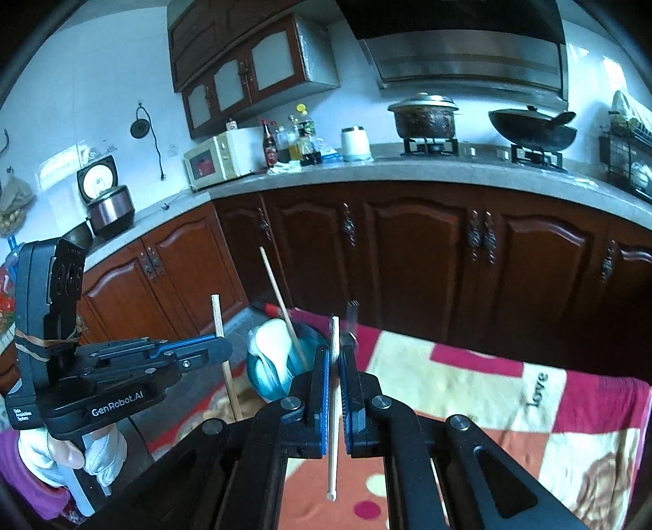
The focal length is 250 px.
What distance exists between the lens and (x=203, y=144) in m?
1.19

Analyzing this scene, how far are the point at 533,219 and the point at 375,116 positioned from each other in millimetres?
924

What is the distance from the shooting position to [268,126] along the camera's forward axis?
42.78 inches

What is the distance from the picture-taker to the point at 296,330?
367mm

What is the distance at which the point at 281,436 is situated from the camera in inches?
2.60

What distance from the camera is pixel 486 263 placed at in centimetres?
61.7

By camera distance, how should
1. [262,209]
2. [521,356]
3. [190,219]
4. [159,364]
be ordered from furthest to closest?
[190,219] > [262,209] > [521,356] > [159,364]

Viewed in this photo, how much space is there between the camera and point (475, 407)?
0.31 meters

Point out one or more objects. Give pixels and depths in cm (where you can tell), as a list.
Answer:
- blue-rimmed holder [268,367]: 34.8 cm
- pale chopstick [333,391]

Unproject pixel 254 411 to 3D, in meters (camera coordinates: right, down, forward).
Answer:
(-0.131, 0.215, 0.396)

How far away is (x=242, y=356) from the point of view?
1.24 m

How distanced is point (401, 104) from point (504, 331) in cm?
81.7

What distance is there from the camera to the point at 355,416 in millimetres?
74

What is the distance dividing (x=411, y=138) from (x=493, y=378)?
0.78 meters

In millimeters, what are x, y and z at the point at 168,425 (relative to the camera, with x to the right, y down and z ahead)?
(-765, 651, 896)

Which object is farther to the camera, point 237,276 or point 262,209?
point 237,276

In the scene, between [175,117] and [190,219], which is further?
[175,117]

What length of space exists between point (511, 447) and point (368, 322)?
2.630 feet
